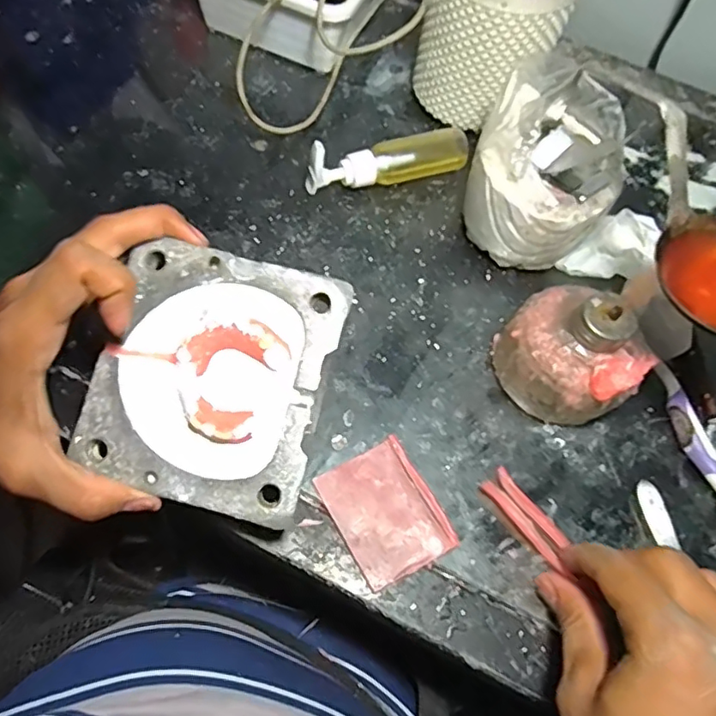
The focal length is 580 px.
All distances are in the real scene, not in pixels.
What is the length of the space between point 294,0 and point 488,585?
39.9 centimetres

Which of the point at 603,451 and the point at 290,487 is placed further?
the point at 603,451

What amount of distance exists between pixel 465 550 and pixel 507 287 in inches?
6.93

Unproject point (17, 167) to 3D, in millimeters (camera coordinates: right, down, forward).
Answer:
(-234, -130, 389)

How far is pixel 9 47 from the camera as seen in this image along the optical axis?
0.44 m

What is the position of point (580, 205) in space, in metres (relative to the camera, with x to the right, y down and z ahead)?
(0.125, -0.086, 0.343)

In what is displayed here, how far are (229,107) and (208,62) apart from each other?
0.169ft

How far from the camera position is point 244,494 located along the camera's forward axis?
27.9 centimetres

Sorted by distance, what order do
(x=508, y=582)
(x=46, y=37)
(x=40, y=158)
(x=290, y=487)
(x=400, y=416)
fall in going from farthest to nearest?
(x=46, y=37) > (x=40, y=158) > (x=400, y=416) > (x=508, y=582) > (x=290, y=487)

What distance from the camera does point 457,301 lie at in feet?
1.27

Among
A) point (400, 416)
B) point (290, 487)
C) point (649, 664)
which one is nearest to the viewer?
point (649, 664)

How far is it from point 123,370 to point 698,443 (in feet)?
1.05

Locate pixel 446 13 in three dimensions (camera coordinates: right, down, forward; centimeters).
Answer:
(5.6, -22.1, 38.6)

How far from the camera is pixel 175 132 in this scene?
41.8 centimetres

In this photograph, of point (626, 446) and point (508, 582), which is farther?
point (626, 446)

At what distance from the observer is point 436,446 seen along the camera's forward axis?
339 millimetres

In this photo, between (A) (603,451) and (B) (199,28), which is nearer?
(A) (603,451)

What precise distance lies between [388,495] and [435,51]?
302mm

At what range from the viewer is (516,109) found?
0.34m

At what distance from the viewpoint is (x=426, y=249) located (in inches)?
15.76

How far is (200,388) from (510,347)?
172mm

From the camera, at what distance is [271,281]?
0.974 feet

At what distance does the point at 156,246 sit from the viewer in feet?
0.97
